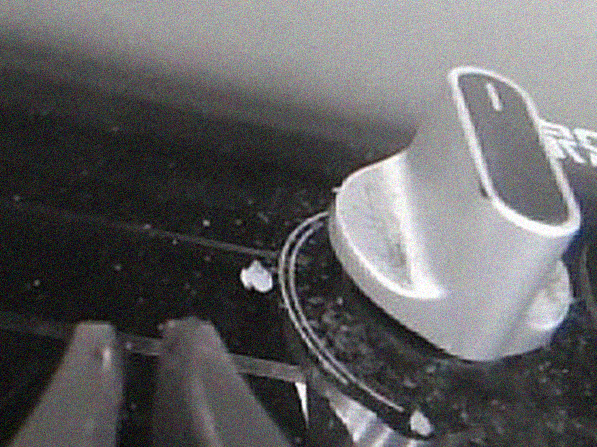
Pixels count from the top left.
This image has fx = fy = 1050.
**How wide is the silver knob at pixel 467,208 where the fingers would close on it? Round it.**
It measures about 4 cm.

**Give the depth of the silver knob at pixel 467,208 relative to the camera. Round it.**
It's about 16 cm away.

